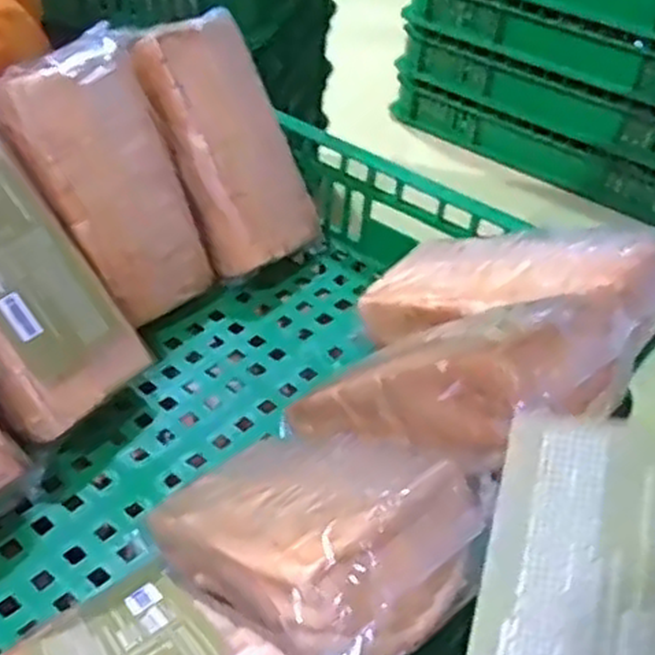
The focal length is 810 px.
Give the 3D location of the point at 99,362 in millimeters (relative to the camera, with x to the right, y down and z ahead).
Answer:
(-143, 22, 505)

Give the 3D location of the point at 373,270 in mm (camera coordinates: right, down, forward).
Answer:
(38, -47, 678)

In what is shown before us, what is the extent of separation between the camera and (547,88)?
127.0cm

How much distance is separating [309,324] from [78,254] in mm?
186

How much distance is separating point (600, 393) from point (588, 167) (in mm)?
983

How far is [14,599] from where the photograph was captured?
1.422 ft

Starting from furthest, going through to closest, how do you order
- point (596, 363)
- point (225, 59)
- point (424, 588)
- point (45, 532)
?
point (225, 59), point (45, 532), point (596, 363), point (424, 588)

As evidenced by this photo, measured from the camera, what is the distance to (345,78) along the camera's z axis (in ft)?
4.724

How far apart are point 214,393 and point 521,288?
22.1cm

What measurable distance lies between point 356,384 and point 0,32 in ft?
1.254

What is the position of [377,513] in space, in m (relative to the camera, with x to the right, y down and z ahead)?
(0.019, 0.070, 0.305)

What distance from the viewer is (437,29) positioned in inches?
52.30

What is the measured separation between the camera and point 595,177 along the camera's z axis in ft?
4.270

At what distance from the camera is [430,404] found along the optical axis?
40.6 centimetres

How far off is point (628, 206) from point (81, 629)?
1147 millimetres

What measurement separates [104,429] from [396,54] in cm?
109.9

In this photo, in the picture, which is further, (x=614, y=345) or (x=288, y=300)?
(x=288, y=300)

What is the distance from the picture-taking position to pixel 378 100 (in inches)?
56.82

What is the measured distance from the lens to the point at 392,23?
1449 mm

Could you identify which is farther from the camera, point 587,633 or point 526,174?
point 526,174

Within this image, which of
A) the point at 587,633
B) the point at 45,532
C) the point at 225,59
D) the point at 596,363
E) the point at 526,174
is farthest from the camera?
the point at 526,174

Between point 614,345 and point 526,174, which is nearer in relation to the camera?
point 614,345

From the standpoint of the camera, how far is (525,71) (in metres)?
1.282
